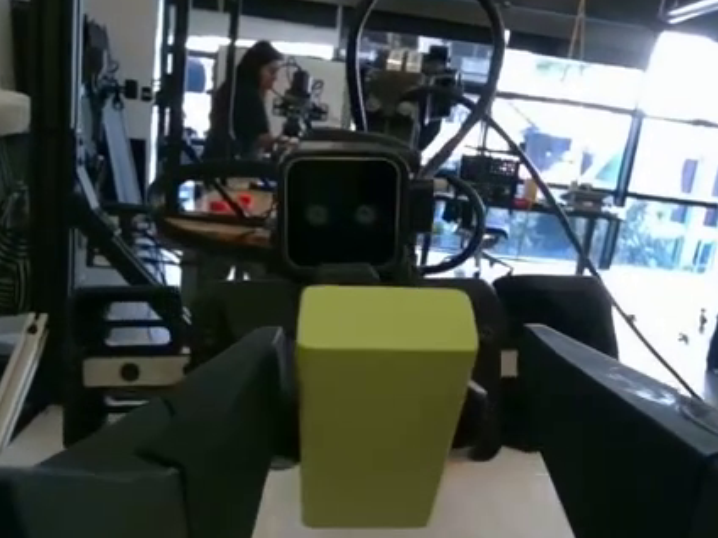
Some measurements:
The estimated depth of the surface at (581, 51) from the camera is 4.3 m.
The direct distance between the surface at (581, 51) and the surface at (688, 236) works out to 1.7 m.
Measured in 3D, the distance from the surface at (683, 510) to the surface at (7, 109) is 2.2 m.
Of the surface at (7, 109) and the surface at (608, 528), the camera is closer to the surface at (608, 528).
